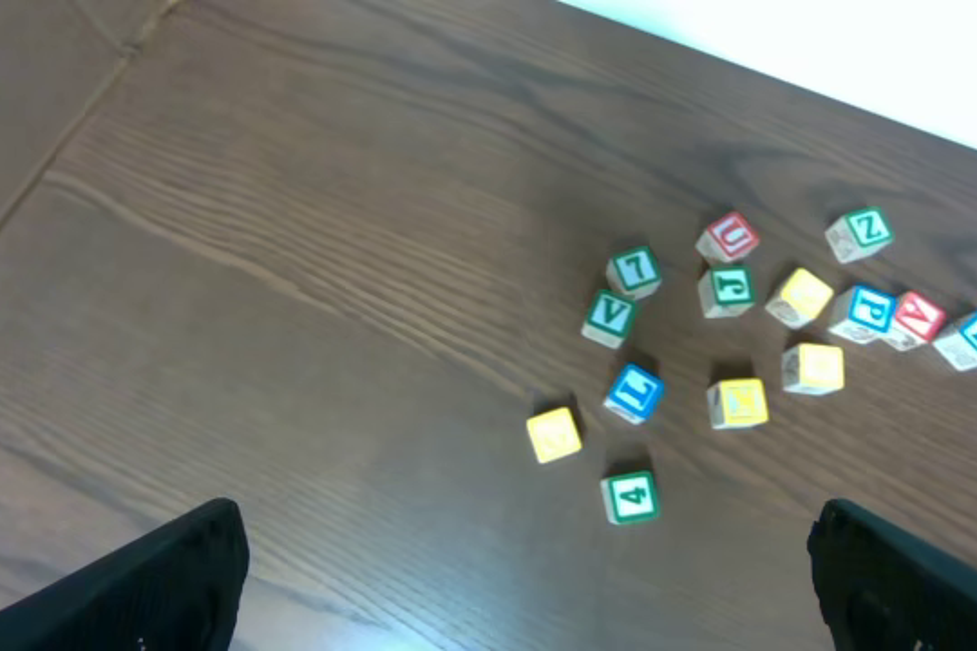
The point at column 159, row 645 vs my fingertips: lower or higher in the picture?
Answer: Lower.
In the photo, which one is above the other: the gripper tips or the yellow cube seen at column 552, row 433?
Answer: The yellow cube seen at column 552, row 433.
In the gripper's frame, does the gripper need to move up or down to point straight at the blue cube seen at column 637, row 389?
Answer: down
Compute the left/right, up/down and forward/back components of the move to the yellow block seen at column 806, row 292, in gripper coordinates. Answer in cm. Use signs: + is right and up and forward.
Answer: (20.8, -9.5, 32.9)
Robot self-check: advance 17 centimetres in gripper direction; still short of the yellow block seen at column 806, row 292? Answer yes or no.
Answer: Yes.
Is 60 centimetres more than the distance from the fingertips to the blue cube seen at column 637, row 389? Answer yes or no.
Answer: Yes.
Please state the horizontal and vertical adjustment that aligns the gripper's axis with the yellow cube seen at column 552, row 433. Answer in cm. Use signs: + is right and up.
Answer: (2.0, -17.0)
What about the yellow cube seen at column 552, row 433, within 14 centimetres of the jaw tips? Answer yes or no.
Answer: No.
